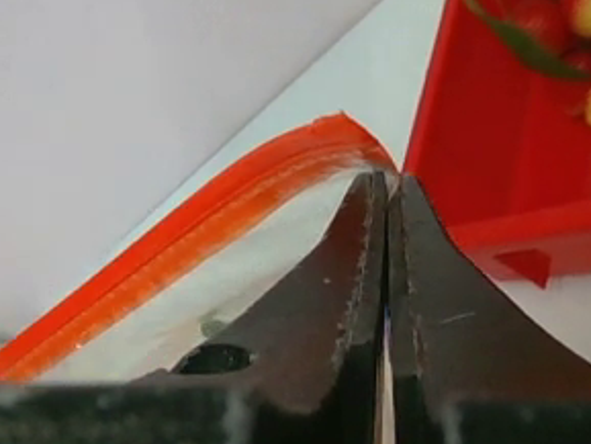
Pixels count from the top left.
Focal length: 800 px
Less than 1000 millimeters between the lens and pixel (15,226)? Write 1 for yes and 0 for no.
1
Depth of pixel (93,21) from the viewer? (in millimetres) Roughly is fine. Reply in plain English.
Looks like 679 millimeters.
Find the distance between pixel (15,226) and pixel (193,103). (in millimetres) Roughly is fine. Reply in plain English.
Straight line: 224 millimeters.
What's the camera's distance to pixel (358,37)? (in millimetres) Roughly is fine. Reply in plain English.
Somewhere near 690 millimeters.
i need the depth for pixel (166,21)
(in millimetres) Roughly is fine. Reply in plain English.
679 millimeters.
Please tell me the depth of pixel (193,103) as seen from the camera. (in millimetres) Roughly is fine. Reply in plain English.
About 727 millimeters.
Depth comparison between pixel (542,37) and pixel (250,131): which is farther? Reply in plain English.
Pixel (250,131).
